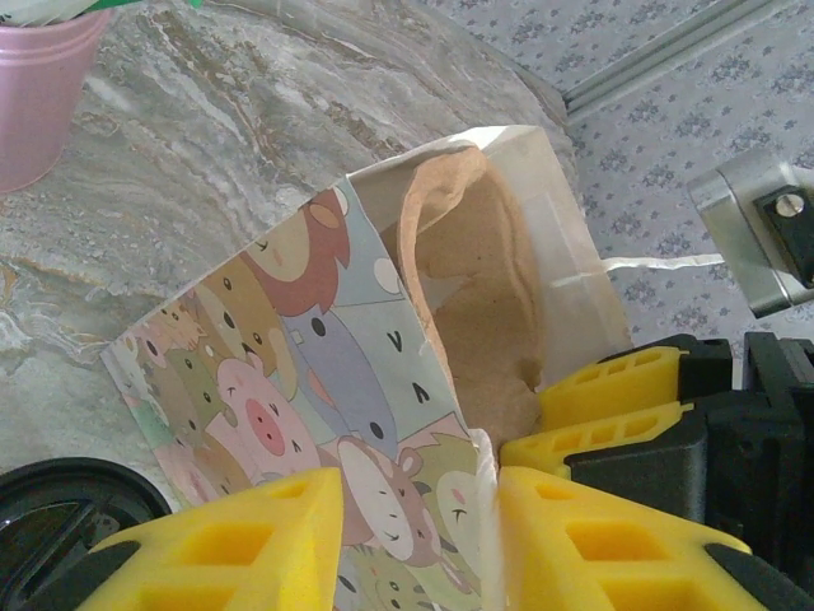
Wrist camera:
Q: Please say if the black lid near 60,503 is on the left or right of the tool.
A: Left
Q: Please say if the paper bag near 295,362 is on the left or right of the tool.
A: Left
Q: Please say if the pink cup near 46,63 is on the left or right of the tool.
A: Left
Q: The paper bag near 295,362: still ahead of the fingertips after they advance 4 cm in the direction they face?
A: Yes
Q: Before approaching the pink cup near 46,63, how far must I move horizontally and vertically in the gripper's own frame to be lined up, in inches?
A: 6.1 in left / 2.9 in up
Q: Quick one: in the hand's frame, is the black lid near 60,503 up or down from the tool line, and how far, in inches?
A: 3.0 in down
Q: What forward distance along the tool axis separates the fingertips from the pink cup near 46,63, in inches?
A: ~6.2 in
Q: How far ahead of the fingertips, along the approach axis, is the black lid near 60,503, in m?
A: ~0.067 m
